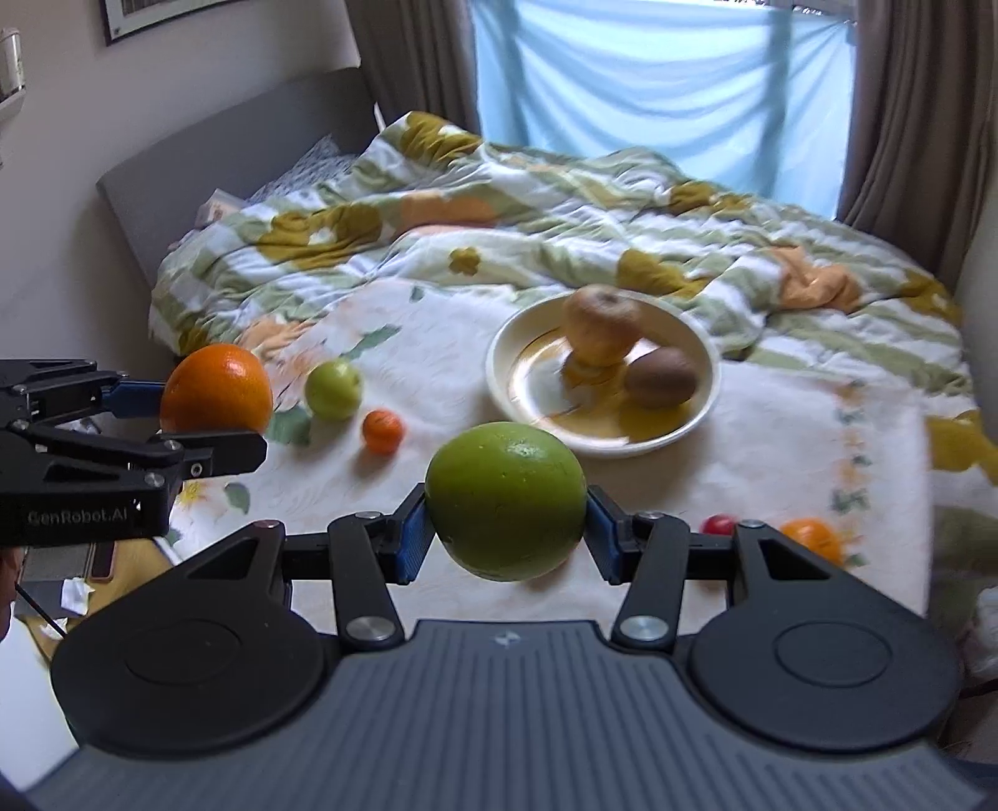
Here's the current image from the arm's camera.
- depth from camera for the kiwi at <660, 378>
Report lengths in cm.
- 34.0 cm
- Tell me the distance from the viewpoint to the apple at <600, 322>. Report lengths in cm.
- 36.5 cm
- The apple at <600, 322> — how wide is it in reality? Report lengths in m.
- 0.065 m
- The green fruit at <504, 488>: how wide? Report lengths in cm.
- 4.2 cm
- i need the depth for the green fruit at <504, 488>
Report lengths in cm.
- 11.2 cm
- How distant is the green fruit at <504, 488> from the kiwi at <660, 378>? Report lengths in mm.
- 259 mm
